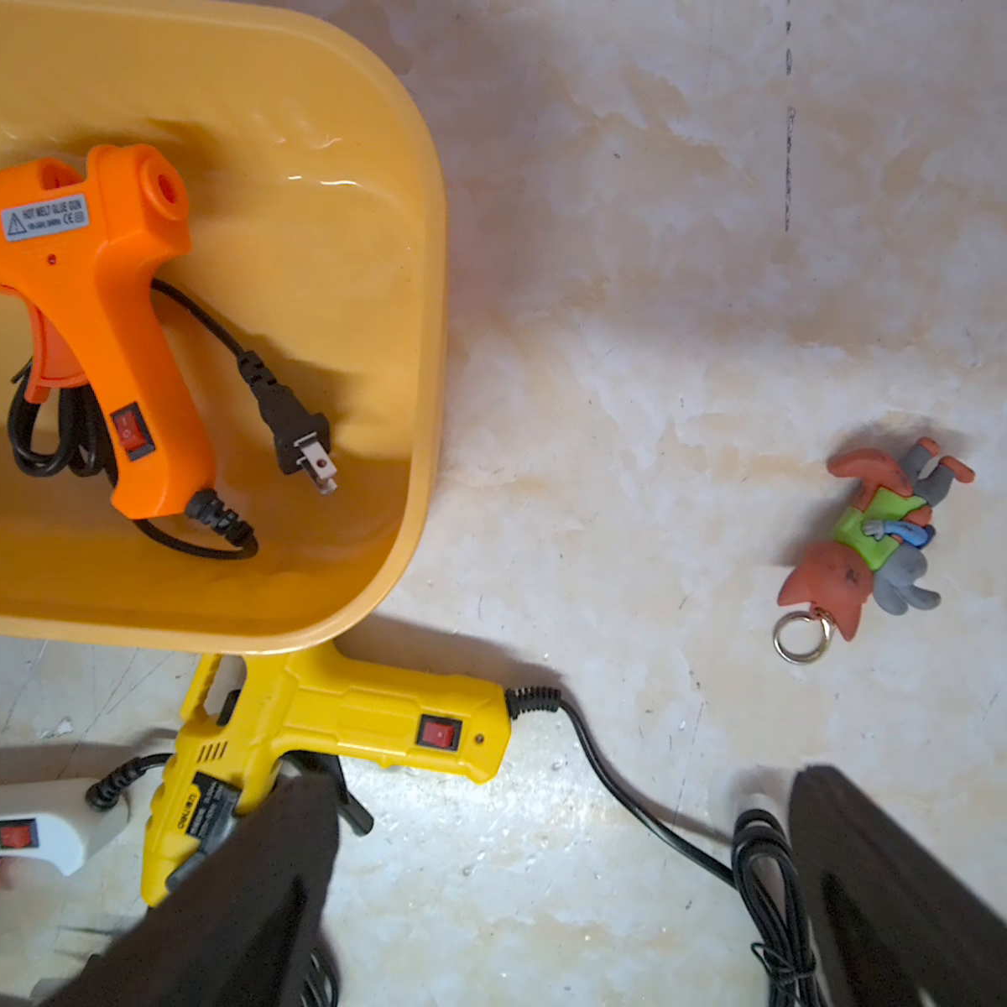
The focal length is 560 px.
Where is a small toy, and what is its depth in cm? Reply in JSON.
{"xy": [850, 568], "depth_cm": 20.6}
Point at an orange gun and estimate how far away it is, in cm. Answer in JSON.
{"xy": [33, 232], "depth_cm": 17.4}
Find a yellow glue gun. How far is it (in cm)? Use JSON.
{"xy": [325, 704], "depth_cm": 20.4}
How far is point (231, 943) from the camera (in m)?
0.07
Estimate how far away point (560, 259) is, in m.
0.22
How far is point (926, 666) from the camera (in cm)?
23.4
